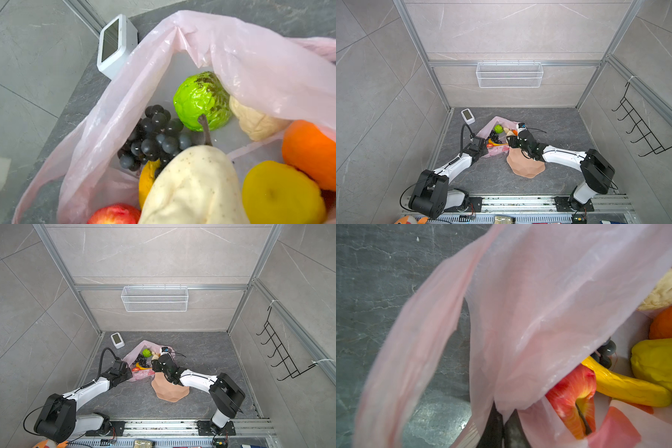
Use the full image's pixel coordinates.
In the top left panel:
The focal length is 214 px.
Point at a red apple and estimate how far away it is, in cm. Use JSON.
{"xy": [111, 220], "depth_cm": 22.1}
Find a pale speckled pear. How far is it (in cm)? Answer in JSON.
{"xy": [191, 208], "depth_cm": 7.7}
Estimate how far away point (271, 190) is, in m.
0.166
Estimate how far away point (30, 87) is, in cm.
53.1
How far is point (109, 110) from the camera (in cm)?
23.3
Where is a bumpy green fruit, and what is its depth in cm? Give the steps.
Pixel: (201, 102)
Edge pixels: (190, 76), (214, 129)
Apparent size = √((214 − 190)² + (129 − 76)²) = 58 px
Actual size ≈ 6.5 cm
Depth = focal length × actual size ÷ apparent size = 214 × 6.5 ÷ 58 = 24.0 cm
